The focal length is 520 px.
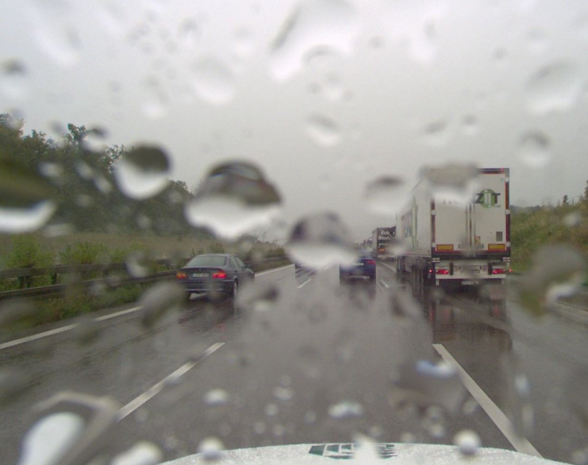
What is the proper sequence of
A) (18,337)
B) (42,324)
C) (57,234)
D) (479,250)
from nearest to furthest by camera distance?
(18,337) < (42,324) < (479,250) < (57,234)

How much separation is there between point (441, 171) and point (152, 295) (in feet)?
34.9

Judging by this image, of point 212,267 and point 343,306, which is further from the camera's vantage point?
point 343,306

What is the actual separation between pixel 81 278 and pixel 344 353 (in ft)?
32.4

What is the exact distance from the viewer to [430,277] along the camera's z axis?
18.9m

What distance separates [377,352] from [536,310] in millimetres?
10490

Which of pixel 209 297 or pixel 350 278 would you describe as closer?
pixel 209 297

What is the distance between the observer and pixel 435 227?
16.6 meters

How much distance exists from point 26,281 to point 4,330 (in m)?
2.10

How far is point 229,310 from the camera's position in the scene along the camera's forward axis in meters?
15.6

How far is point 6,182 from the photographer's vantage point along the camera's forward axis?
263ft

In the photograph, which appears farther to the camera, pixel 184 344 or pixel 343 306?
pixel 343 306

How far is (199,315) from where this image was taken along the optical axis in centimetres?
1554

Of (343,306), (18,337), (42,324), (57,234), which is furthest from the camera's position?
(57,234)

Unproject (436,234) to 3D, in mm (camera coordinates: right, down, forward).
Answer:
(4729, 71, 16637)

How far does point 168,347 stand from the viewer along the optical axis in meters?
15.5

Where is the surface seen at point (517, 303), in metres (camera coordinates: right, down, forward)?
(7.19, 2.23, 15.94)

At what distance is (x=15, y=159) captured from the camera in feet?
266

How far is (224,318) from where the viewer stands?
51.3 ft

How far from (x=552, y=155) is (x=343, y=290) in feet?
36.8

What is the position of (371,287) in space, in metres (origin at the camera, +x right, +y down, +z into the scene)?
(3.69, 2.52, 23.88)

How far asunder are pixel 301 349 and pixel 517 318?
10731mm

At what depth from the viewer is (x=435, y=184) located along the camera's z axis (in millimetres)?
16630
